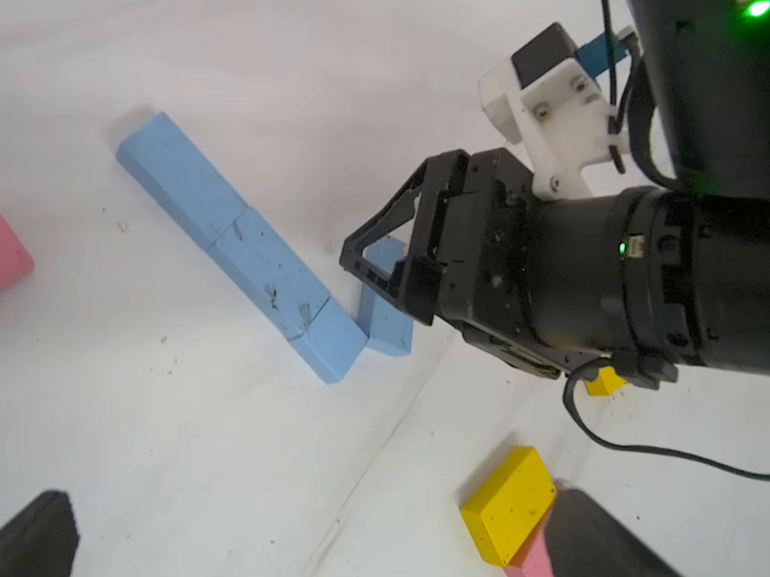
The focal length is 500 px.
Prompt: right of the claw: the yellow block at (505, 510)?
Response: Yes

Prompt: Verify: TCP axis passes within 3 centimeters of the light blue block at (332, 341).
Response: No

